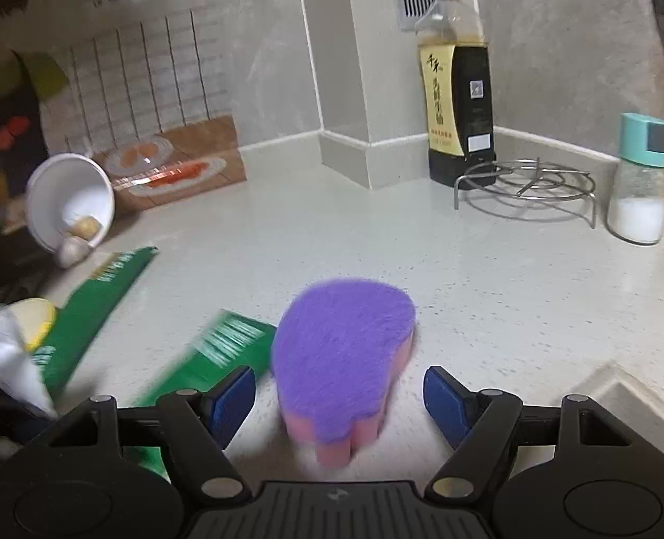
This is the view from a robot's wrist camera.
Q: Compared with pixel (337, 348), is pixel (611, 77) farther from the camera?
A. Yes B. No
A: A
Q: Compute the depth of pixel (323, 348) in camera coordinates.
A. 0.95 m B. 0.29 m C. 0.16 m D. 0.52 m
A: C
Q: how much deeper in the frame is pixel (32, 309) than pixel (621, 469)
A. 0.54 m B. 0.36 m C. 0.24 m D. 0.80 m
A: C
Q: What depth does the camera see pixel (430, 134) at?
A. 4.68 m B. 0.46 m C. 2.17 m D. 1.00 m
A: B
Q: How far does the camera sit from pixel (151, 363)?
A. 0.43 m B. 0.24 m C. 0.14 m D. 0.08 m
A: B
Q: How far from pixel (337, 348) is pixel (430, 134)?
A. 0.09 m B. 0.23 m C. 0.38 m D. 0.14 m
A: C
